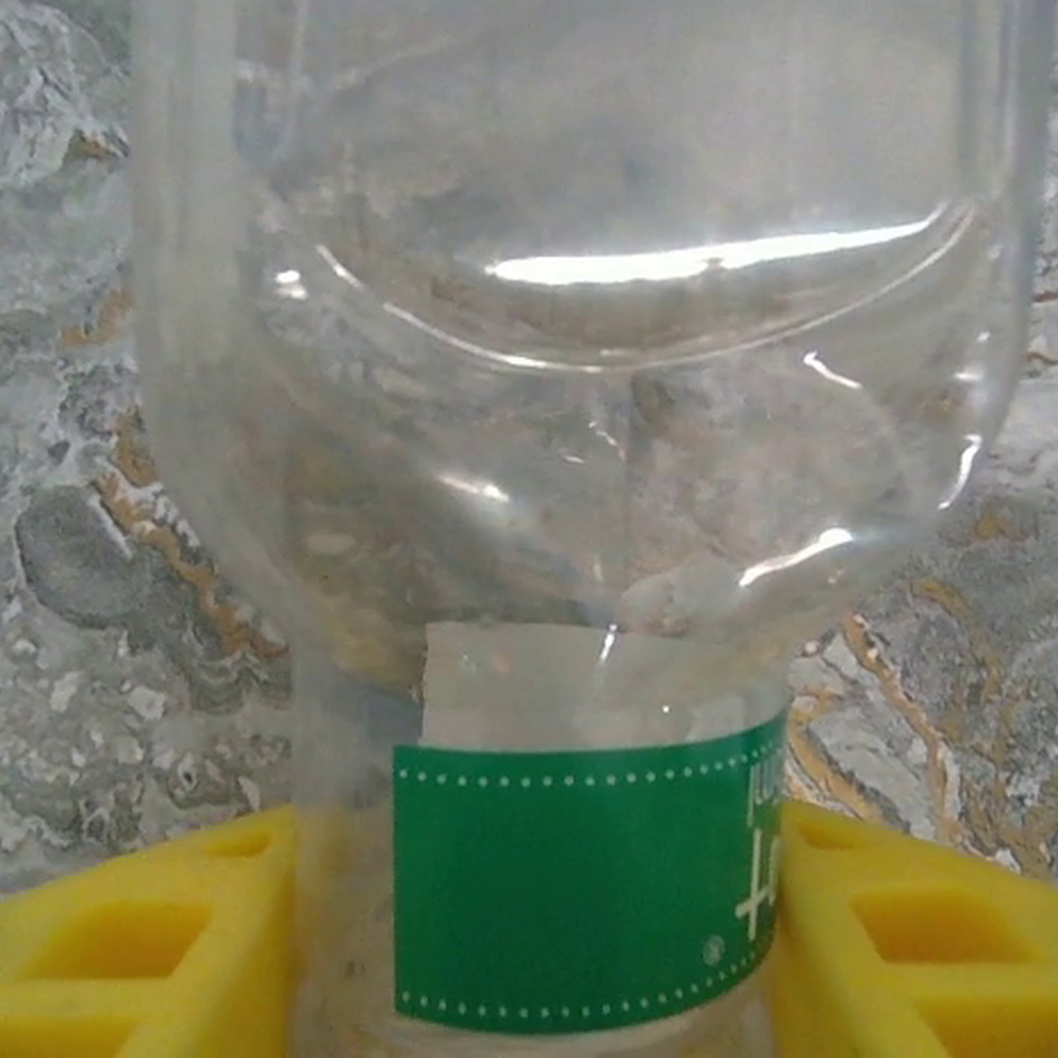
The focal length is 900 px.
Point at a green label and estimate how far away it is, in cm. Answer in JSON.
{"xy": [583, 888], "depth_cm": 5.8}
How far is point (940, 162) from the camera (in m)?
0.115
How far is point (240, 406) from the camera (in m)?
0.095
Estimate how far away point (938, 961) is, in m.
0.069
